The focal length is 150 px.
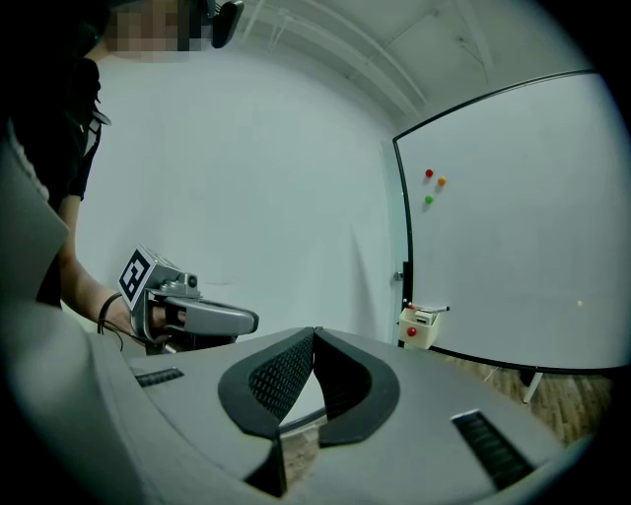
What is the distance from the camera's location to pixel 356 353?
0.068 m

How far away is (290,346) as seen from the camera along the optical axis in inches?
2.93

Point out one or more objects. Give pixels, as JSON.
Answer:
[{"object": "whiteboard", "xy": [512, 228]}]

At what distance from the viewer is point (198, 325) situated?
12.3 centimetres

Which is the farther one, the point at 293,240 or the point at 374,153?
the point at 374,153

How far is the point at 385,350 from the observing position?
2.68 inches

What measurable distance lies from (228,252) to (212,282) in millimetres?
140

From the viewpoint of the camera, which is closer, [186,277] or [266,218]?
[186,277]

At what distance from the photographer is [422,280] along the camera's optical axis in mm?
465

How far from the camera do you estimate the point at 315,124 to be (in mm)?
884

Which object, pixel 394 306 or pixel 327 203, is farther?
pixel 394 306

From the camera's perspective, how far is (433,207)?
43.7cm

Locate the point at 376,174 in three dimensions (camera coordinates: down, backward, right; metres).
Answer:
(-0.692, -1.212, 0.554)

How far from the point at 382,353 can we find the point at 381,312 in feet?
4.094

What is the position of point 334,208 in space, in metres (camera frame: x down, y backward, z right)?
(-0.260, -0.905, 0.122)

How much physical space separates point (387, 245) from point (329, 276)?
0.683 m

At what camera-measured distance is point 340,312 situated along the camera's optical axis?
87.9 cm

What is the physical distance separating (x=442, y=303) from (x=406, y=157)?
1.926 feet
